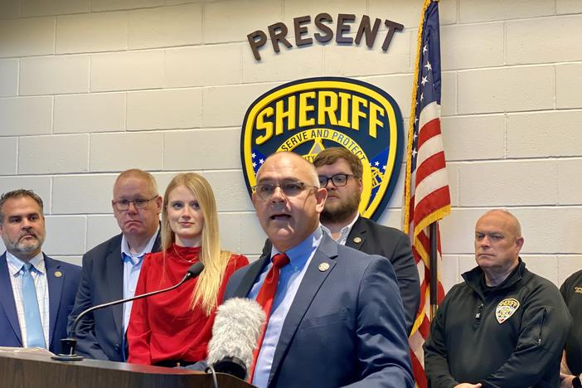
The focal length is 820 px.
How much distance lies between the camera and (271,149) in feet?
14.5

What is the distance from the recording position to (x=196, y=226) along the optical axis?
3.31 m

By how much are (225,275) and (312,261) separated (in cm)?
101

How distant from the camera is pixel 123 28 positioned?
4.85 m

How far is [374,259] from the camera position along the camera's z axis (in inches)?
86.7

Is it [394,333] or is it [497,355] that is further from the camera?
[497,355]

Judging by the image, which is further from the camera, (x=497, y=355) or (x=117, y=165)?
(x=117, y=165)

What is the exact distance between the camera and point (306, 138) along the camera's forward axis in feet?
14.3

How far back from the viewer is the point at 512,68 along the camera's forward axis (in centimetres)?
412

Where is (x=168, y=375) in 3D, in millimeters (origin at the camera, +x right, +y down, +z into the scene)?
(-234, 346, 1562)

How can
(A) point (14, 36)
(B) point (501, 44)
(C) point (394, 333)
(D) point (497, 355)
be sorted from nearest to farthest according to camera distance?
1. (C) point (394, 333)
2. (D) point (497, 355)
3. (B) point (501, 44)
4. (A) point (14, 36)

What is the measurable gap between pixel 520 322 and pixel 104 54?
286 centimetres

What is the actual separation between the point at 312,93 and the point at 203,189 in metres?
1.24

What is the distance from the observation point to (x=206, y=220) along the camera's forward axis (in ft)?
10.9

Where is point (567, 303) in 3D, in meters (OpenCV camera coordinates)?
(1.26, 0.50, 3.72)

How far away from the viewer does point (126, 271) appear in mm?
3703

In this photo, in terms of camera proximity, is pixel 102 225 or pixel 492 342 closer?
pixel 492 342

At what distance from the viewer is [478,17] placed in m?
4.20

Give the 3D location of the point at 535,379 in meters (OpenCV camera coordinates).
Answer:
(0.99, 0.75, 3.31)

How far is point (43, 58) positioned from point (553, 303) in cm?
329

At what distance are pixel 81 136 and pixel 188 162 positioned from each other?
0.71m

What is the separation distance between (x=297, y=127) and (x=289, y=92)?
0.65ft

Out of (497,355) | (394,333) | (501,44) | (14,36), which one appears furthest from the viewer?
(14,36)
